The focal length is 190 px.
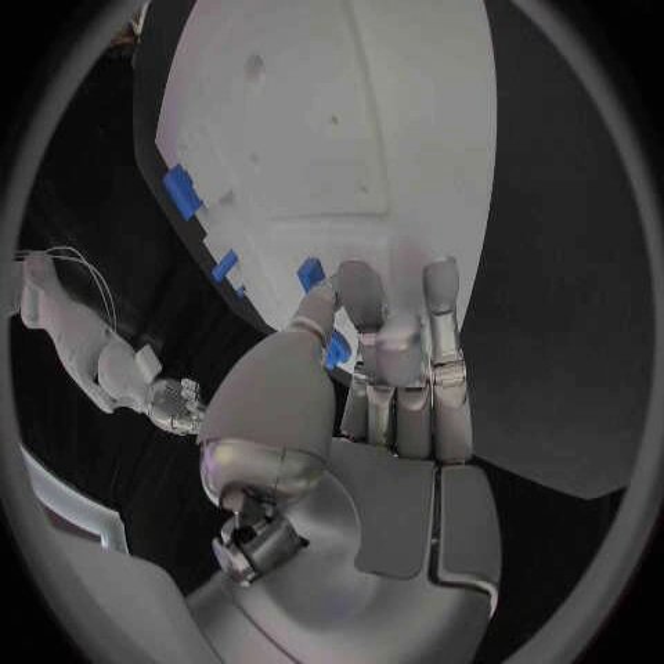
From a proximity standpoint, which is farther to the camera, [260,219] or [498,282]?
[260,219]

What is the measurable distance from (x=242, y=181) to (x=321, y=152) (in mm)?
92

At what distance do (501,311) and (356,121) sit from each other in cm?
12.9

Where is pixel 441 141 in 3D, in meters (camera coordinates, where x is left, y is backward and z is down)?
(-0.047, -0.061, -0.069)

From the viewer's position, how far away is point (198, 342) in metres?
1.087

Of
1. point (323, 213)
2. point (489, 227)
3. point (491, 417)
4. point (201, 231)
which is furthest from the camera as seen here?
point (201, 231)

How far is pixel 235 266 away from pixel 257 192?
13.9 cm

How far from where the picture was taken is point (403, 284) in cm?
12.9

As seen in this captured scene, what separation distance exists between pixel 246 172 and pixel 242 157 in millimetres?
11

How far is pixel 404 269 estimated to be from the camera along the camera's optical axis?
0.397 feet

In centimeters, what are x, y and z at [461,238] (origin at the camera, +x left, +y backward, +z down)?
(-6.9, -8.7, -4.2)

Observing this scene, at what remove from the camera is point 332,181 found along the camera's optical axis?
0.327 ft

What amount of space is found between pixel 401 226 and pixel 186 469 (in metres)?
1.213

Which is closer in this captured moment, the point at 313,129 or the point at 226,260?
the point at 313,129

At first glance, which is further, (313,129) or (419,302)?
(419,302)

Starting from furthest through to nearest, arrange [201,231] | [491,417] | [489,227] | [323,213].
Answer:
[201,231] → [491,417] → [323,213] → [489,227]

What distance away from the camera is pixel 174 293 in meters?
0.858

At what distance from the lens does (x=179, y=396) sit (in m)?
0.284

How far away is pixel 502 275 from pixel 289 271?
0.612 ft

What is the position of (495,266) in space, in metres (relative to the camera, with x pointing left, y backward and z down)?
(-0.095, -0.087, -0.032)

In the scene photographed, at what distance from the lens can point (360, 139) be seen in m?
0.075

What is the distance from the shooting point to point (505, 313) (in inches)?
3.92

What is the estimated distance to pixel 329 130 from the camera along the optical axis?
78 mm
